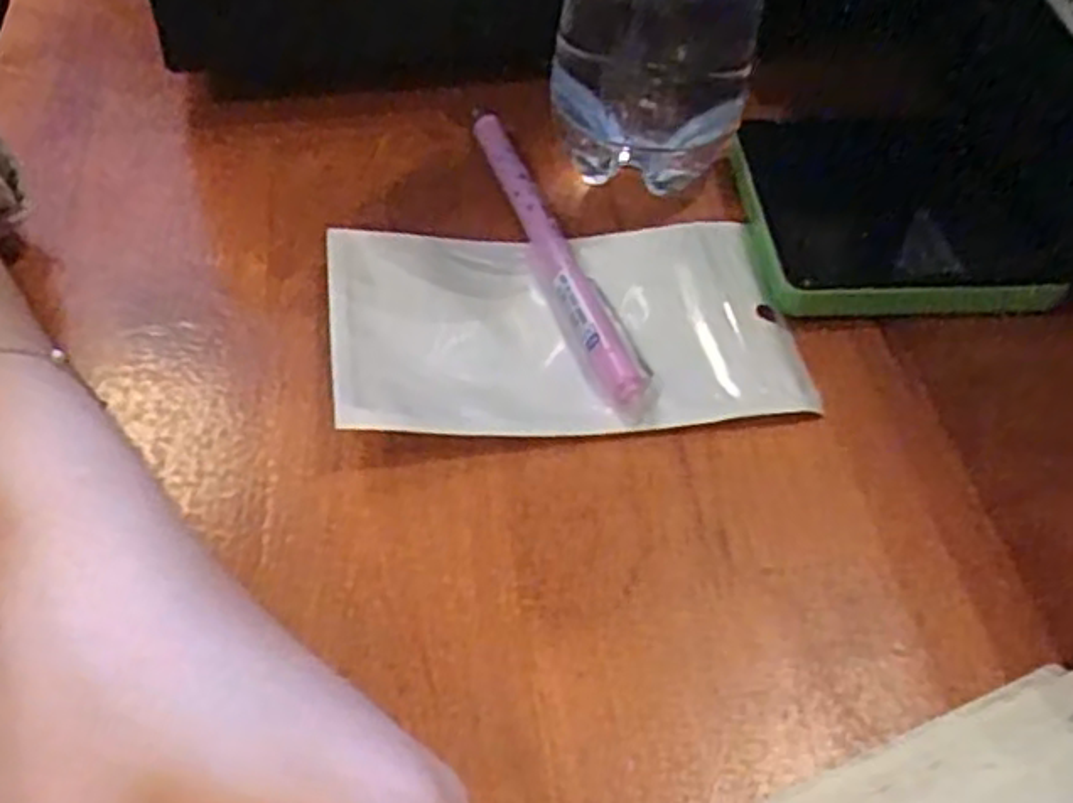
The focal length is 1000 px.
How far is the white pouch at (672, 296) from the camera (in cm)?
29.4
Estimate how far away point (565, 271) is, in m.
0.31
